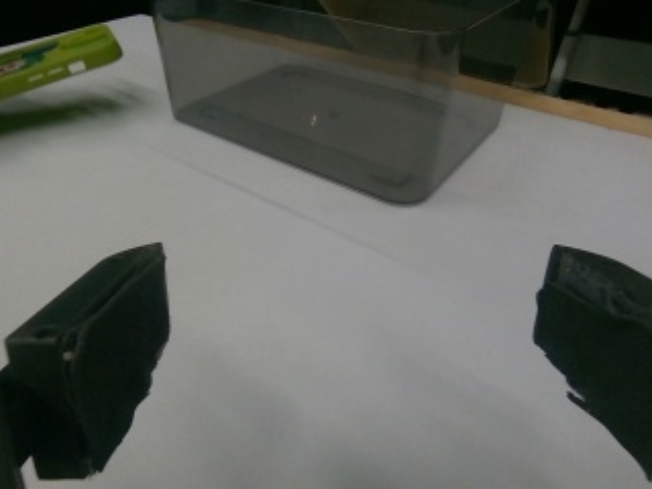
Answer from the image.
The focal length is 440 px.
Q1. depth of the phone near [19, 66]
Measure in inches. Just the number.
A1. 12.3

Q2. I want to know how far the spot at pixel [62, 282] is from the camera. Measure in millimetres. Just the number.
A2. 214

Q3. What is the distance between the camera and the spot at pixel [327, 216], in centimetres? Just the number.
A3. 26.0

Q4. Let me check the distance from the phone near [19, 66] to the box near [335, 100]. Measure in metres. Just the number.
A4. 0.244

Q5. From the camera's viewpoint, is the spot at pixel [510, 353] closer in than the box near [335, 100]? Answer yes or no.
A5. yes

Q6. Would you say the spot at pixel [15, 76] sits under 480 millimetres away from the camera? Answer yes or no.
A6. yes

